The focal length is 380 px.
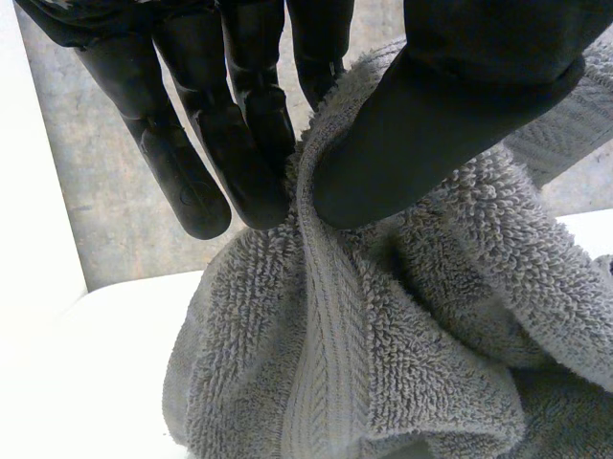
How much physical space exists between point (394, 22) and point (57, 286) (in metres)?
0.680

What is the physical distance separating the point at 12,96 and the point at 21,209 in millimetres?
162

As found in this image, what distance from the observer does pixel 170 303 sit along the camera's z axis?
21.26 inches

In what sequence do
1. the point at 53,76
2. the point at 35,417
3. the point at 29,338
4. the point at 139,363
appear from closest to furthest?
the point at 35,417, the point at 139,363, the point at 29,338, the point at 53,76

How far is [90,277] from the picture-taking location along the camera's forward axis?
635 millimetres

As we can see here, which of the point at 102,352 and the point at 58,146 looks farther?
the point at 58,146

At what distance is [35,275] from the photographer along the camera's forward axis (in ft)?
1.709

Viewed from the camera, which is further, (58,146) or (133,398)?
(58,146)

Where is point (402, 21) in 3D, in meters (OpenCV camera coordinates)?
(0.161, -0.357, 0.630)

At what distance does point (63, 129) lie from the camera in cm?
58.7

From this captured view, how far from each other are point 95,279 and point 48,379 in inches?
10.34

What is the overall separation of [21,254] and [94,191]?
0.152 metres

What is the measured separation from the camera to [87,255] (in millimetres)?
631

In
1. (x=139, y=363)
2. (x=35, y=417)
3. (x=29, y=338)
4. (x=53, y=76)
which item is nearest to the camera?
(x=35, y=417)

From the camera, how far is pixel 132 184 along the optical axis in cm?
61.9

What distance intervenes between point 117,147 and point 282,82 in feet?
0.944

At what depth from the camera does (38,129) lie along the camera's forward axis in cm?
56.3

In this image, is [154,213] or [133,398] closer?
[133,398]

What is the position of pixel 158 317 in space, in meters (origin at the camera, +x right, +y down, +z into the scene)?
(-0.200, 0.115, 0.502)

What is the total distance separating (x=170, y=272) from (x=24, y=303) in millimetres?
213

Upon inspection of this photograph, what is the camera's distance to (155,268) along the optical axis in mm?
652

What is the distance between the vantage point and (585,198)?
2.443ft

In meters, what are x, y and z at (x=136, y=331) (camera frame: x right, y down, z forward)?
(-0.217, 0.126, 0.475)
